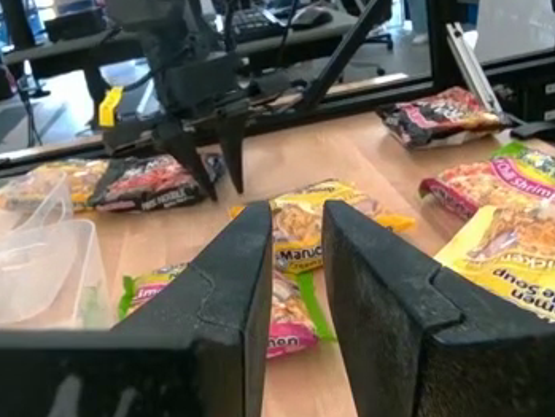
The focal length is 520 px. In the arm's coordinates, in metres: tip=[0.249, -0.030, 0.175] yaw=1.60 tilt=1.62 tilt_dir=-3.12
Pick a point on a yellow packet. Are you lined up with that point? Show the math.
Yellow packet: pixel (298, 207)
Spot straight below the gripper: below the picture
Gap right in the picture ≈ 0.002 m
Gap up in the picture ≈ 0.286 m
Picture right, in the arm's axes = (cos(yaw), sin(yaw)) = (cos(1.60), sin(1.60)) = (-0.029, 1.000)
Picture up, in the arm's axes = (-sin(yaw), cos(yaw)) = (-1.000, -0.029)
Move = gap right × picture right + gap up × picture up = 0.002 × (-0.029, 1.000) + 0.286 × (-1.000, -0.029) = (-0.286, -0.006) m
New position = tip + move = (0.249, -0.030) + (-0.286, -0.006) = (-0.037, -0.036) m
Distance to move = √((-0.286)² + (-0.006)²) = 0.286 m
Lined up (within 0.02 m)? 0.286 ≥ 0.02, so no
